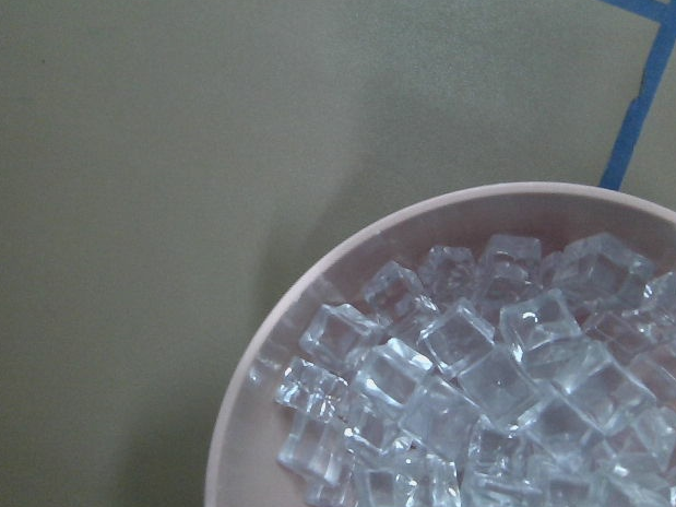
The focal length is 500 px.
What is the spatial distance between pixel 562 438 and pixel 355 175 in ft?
0.483

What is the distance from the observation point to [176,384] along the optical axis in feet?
0.835

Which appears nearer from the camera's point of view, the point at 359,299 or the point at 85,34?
the point at 359,299

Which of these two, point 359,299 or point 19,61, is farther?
point 19,61

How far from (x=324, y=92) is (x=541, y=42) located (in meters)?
0.111

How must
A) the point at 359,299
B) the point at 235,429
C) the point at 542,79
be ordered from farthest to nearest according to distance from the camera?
the point at 542,79, the point at 359,299, the point at 235,429

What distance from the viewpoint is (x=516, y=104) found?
0.823 ft

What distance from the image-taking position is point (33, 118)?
25.9cm

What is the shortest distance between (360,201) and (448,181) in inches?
1.76

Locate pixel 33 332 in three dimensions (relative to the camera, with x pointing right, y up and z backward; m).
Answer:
(-0.155, -0.040, -0.257)

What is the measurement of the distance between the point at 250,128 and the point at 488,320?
0.148 m

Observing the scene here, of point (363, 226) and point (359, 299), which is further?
point (363, 226)

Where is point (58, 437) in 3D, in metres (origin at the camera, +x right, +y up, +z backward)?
(-0.141, -0.093, -0.256)

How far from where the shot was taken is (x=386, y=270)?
20.6cm

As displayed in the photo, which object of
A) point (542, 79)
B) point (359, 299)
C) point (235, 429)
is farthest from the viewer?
point (542, 79)

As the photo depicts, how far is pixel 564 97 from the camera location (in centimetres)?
25.0

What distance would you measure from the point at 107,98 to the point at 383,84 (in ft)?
0.460

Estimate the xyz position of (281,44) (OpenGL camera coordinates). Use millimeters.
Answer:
(-29, 105, -255)

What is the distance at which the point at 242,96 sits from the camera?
0.255 m

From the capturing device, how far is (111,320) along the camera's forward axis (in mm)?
256

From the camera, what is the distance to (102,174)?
0.844 ft

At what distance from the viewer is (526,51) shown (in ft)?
0.823

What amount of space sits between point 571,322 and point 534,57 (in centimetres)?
13.7
